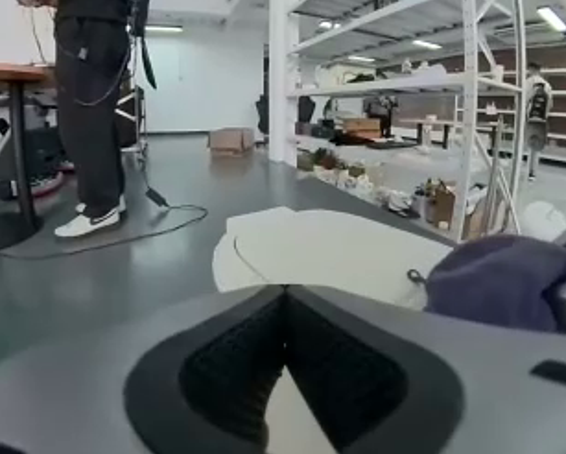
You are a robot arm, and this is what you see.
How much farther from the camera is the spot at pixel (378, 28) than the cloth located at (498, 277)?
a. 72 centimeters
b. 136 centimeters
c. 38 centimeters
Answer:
b. 136 centimeters
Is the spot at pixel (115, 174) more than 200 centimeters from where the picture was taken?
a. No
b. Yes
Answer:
a. No
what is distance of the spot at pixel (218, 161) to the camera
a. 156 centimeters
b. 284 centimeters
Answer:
b. 284 centimeters
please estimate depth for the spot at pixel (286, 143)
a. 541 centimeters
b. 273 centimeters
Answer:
b. 273 centimeters
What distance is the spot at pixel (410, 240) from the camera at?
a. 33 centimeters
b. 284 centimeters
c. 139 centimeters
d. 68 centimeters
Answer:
a. 33 centimeters
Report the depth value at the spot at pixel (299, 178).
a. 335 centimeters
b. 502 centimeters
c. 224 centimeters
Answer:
c. 224 centimeters
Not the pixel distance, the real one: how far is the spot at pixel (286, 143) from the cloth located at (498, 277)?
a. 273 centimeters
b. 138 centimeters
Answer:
a. 273 centimeters
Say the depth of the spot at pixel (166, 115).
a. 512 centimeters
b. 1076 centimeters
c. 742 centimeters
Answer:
a. 512 centimeters
